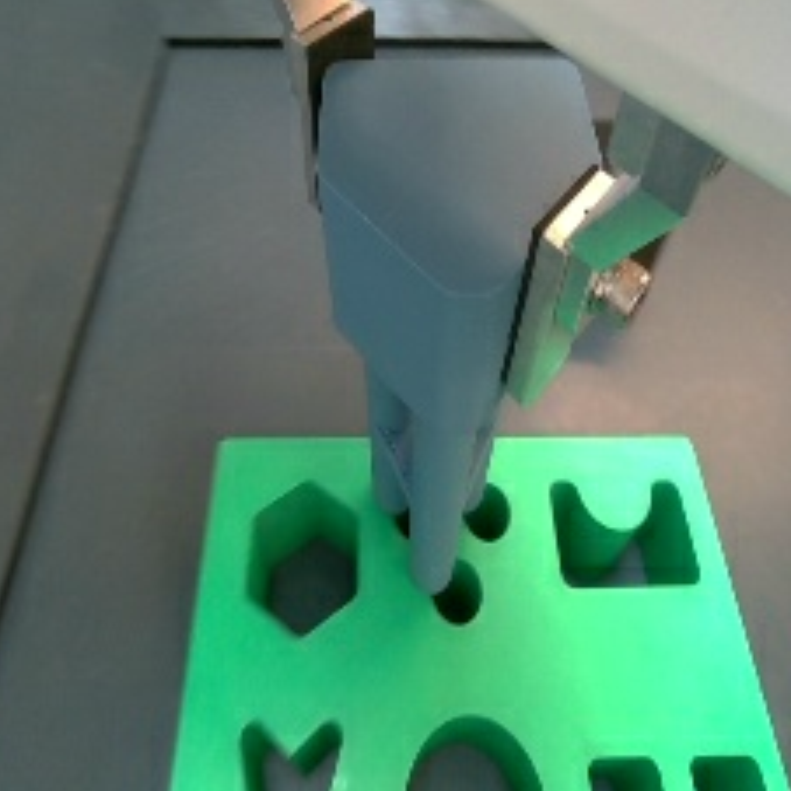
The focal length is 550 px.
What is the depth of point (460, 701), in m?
0.21
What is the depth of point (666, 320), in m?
0.36
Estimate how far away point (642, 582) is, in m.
0.28
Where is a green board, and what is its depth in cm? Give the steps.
Position in the image: (586, 631)
Endpoints: (194, 628), (740, 628)
Span in the image = 740 − 194 = 546 px
Actual span ≈ 22.7 cm
Distance from the camera = focal length × actual span / span in the image = 550 × 22.7 / 546 = 22.9 cm
